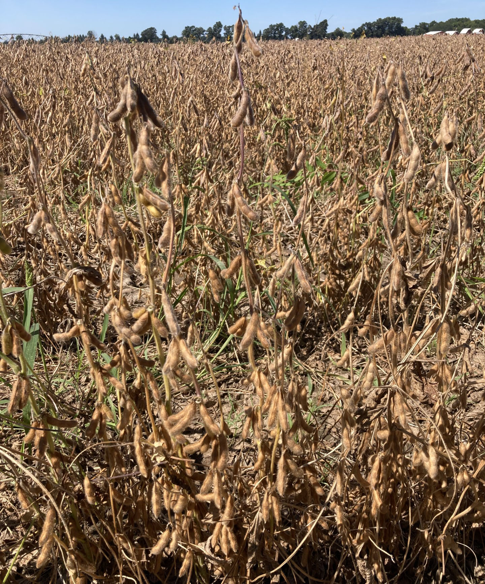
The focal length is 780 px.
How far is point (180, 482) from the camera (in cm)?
84.2
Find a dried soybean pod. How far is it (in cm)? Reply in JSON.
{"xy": [139, 452], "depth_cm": 77.0}
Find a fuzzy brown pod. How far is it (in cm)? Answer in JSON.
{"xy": [377, 104], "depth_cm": 79.2}
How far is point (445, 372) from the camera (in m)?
0.841
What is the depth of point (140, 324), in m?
0.732
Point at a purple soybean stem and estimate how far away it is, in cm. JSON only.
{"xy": [241, 126], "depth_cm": 73.8}
